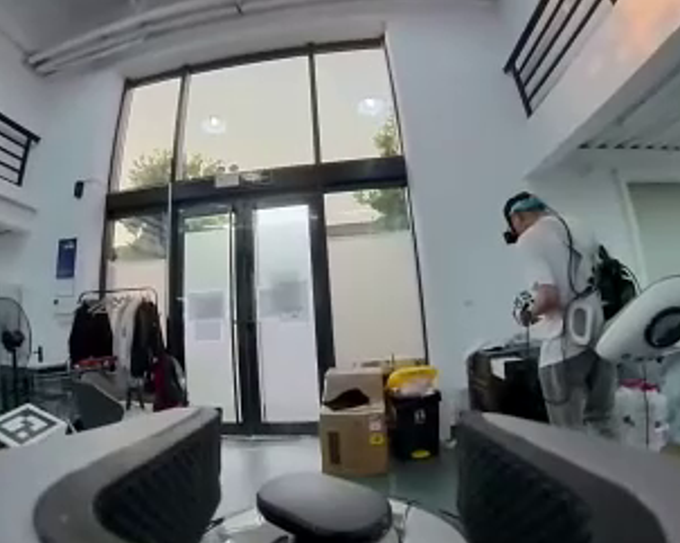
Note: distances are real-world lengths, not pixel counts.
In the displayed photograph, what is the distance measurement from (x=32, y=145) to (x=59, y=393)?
10.284 ft

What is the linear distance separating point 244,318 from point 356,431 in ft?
5.248

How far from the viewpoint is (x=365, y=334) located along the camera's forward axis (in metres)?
3.208

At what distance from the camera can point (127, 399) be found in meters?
2.616

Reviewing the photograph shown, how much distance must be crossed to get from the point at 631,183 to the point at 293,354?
3.904 metres

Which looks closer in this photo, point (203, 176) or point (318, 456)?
point (318, 456)

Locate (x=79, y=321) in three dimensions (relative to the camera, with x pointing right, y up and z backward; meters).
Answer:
(-2.503, -0.512, -2.812)

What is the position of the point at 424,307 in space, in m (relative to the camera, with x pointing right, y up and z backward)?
(0.757, -0.328, -3.017)

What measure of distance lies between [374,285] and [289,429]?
5.270ft

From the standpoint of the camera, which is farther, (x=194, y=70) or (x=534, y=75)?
(x=194, y=70)

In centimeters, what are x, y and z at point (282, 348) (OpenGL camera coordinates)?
(-55.1, -74.2, -323.6)

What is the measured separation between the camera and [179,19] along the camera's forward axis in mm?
3184

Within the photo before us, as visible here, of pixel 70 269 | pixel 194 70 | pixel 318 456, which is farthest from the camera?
pixel 194 70

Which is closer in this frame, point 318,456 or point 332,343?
point 318,456

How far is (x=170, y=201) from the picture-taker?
11.216 ft

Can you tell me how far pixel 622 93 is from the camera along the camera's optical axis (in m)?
1.642

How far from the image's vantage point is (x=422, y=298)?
10.265 ft

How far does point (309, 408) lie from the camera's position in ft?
10.305

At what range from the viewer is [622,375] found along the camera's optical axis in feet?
8.159

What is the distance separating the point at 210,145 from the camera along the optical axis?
3571mm

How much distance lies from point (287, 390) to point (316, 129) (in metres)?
2.724

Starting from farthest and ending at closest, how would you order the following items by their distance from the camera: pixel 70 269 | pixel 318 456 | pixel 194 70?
pixel 194 70, pixel 70 269, pixel 318 456

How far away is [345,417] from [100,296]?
2864mm
